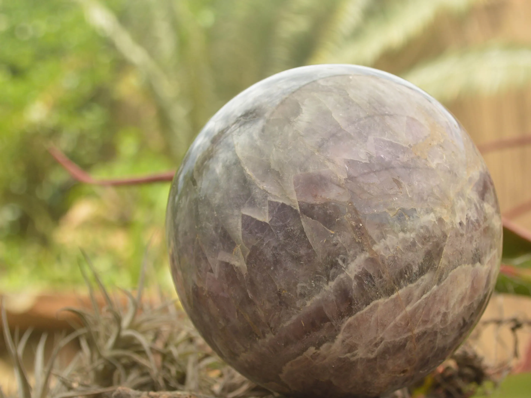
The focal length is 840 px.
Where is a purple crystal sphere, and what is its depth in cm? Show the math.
Position in the image: (333, 232)
Edges: (284, 73), (383, 390)
Size in pixels = sqrt((383 - 284)**2 + (390 - 73)**2) = 332 px
Real size ~ 11.0 cm
Depth = focal length * real size / size in pixels = 840 * 11.0 / 332 = 27.8 cm
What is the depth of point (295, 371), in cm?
28.3
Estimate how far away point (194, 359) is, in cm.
34.7
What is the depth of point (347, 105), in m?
0.283
